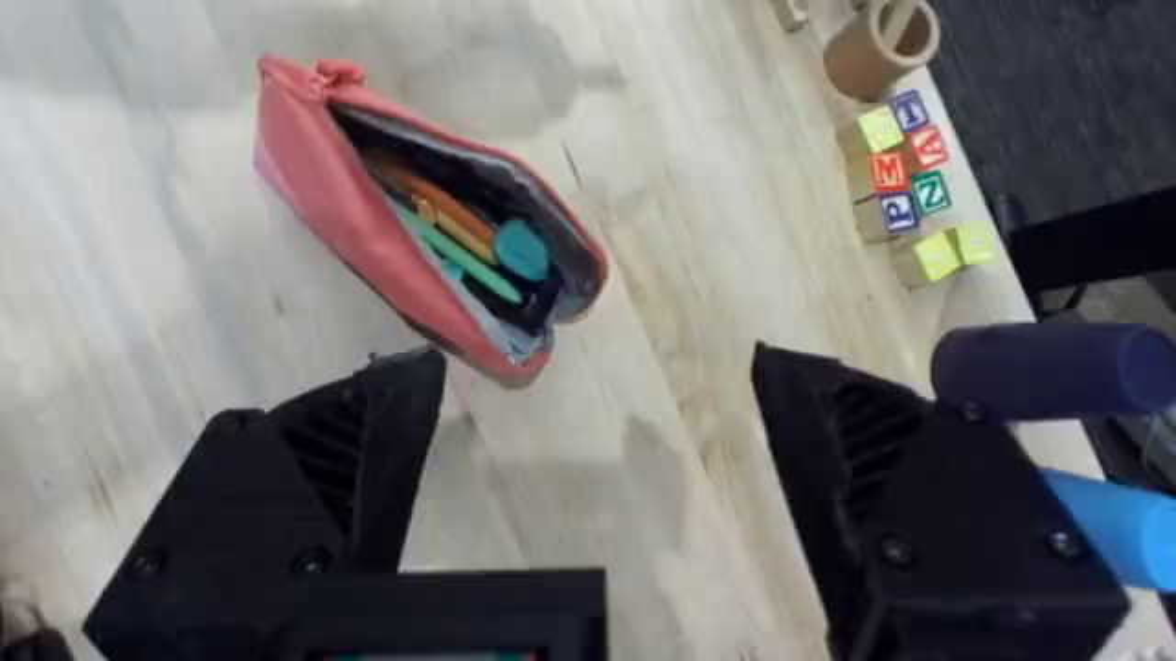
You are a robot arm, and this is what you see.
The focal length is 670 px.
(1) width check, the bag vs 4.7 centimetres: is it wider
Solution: Yes.
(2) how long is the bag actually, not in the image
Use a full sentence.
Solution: Based on the photo, the length of the bag is estimated at 22.0 centimetres.
